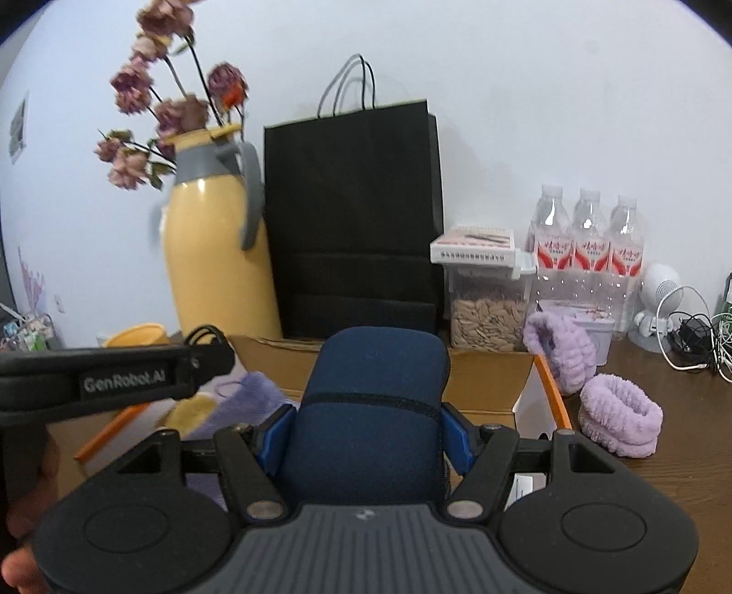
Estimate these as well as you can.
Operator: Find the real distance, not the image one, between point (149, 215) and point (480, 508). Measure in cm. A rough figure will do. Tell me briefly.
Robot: Point (480, 508) lies at a distance from point (149, 215) of about 91cm.
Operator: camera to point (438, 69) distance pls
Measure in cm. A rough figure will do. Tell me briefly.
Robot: In this image, the depth of point (438, 69) is roughly 40cm.
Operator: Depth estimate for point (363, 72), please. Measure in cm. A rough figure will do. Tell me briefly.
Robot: Point (363, 72) lies at roughly 43cm from the camera.
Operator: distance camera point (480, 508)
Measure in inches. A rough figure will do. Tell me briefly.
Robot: Point (480, 508) sits 2in from the camera.
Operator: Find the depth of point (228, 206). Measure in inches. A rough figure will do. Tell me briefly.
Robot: Point (228, 206) sits 14in from the camera.
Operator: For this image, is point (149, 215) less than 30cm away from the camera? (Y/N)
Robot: N
